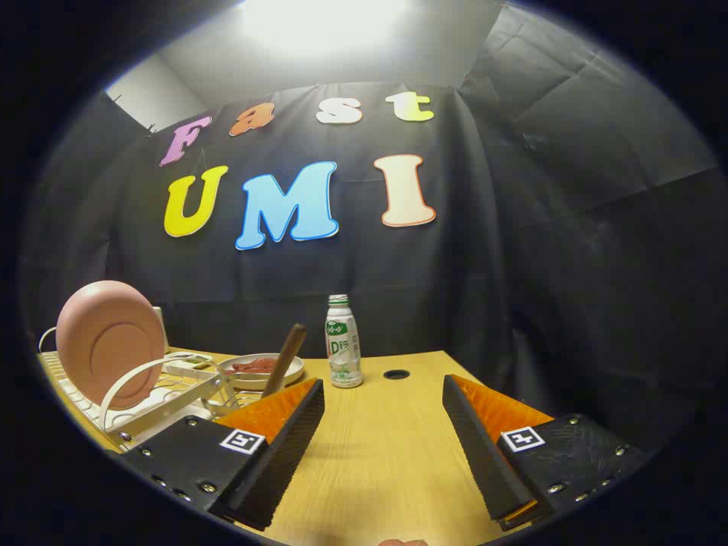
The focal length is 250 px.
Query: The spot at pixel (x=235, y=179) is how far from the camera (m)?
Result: It's about 0.788 meters away.
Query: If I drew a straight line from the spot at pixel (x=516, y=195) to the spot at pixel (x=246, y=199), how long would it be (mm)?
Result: roughly 890 millimeters
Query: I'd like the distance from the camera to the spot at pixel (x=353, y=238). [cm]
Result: 72.7 centimeters, roughly.
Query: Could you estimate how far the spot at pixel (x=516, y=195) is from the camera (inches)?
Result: Roughly 24.8 inches from the viewpoint.
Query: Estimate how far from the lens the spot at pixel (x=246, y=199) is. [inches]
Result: Somewhere near 30.3 inches.
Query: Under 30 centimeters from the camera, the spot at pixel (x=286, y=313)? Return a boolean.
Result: False
